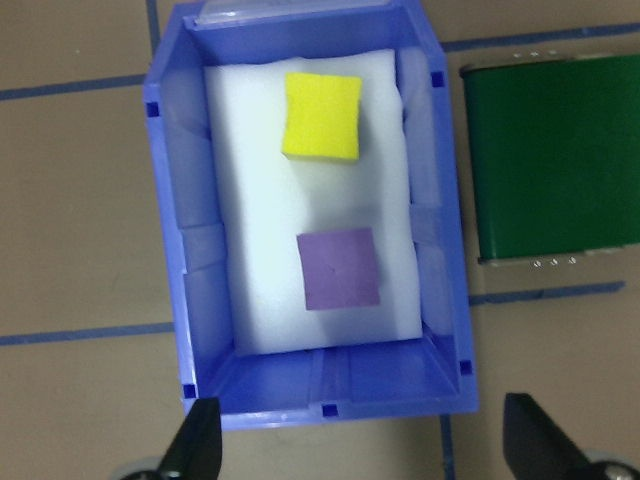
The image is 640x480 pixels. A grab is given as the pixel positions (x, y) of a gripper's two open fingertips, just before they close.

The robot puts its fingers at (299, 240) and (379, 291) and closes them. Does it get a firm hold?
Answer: No

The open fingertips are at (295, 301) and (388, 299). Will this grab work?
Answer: Yes

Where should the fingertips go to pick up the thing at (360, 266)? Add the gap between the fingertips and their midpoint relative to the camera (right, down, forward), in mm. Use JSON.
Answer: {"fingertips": [[292, 271], [386, 260]], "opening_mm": 79, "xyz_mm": [13, 22, 387]}

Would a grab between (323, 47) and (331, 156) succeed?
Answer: No

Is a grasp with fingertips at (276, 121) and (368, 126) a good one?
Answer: Yes

